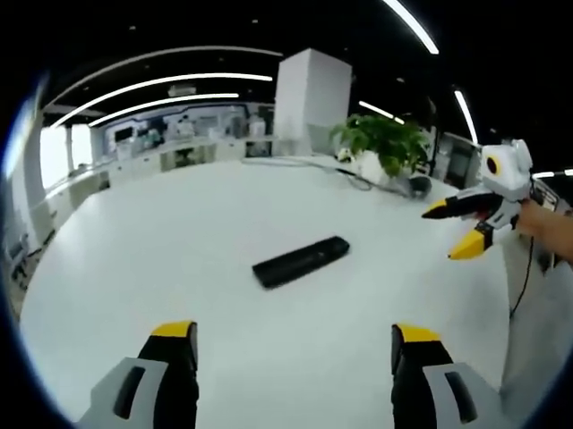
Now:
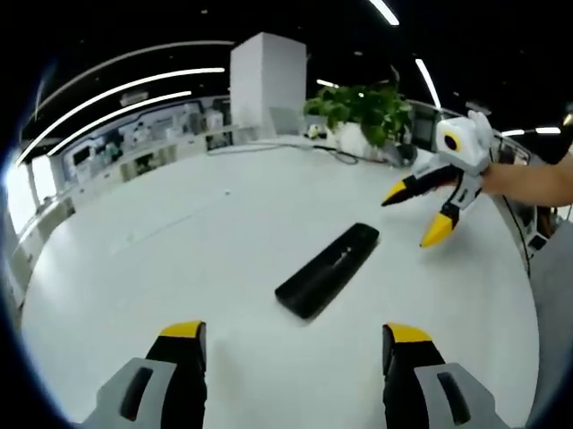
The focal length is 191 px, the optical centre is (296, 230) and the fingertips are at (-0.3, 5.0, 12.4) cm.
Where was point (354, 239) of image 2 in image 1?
[327, 248]
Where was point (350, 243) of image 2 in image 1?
[323, 251]
